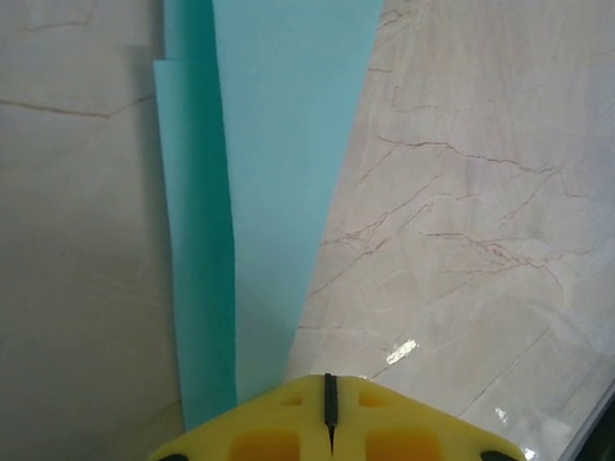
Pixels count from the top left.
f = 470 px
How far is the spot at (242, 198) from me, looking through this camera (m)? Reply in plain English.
The spot at (242, 198) sits about 0.079 m away.
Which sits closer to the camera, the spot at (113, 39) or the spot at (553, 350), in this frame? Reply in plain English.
Should be the spot at (113, 39).
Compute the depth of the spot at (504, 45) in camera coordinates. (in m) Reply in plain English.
It's roughly 0.130 m from the lens.
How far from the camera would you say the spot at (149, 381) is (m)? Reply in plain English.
About 0.078 m from the camera.
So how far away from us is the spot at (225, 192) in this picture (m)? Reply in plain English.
Roughly 0.077 m.
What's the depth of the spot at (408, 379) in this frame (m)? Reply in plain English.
Looks like 0.129 m.
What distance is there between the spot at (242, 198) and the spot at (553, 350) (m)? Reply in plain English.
Looks like 0.183 m.
